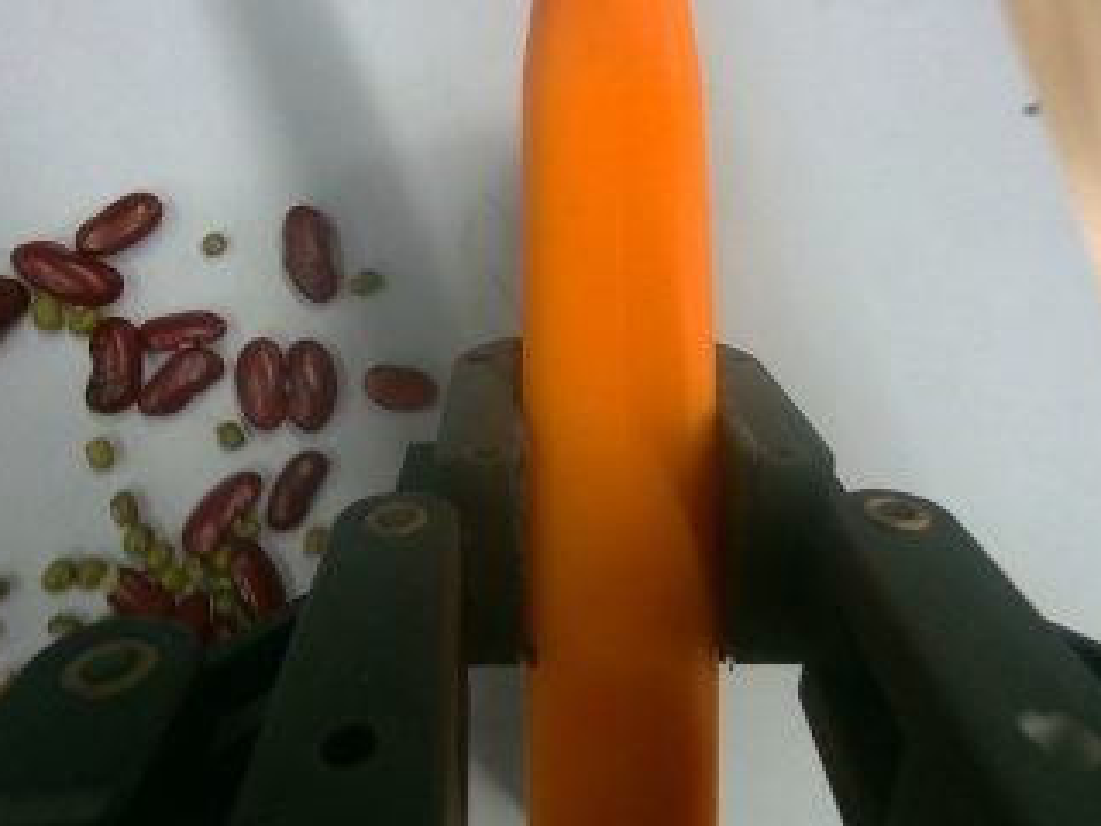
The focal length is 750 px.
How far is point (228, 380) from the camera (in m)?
0.133
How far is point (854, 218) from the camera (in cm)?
19.9
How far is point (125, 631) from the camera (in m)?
0.063
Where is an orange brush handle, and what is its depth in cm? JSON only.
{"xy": [621, 290], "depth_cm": 7.0}
